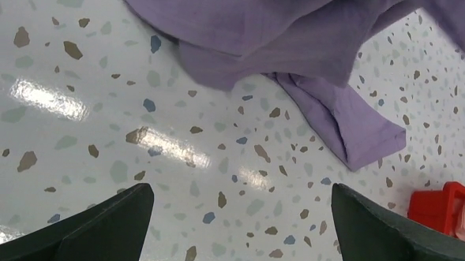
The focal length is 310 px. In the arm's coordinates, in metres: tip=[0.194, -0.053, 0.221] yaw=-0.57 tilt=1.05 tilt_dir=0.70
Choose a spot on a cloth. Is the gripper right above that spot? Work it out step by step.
Cloth: at (330, 107)
Going straight down, the gripper lands at: (155, 184)
Offset right in the picture ≈ 0.246 m
Offset up in the picture ≈ 0.113 m
Picture right, in the arm's axes = (cos(yaw), sin(yaw)) = (cos(-0.57), sin(-0.57)) = (0.842, -0.540)
Picture up, in the arm's axes = (-sin(yaw), cos(yaw)) = (0.540, 0.842)
Move = offset right * picture right + offset up * picture up = 0.246 * (0.842, -0.540) + 0.113 * (0.540, 0.842) = (0.268, -0.038) m
Goal = tip + move = (0.194, -0.053) + (0.268, -0.038) = (0.462, -0.091) m
Distance to move = sqrt(0.268^2 + (-0.038)^2) = 0.271 m
Lined up (within 0.02 m)? 0.271 >= 0.02, so no
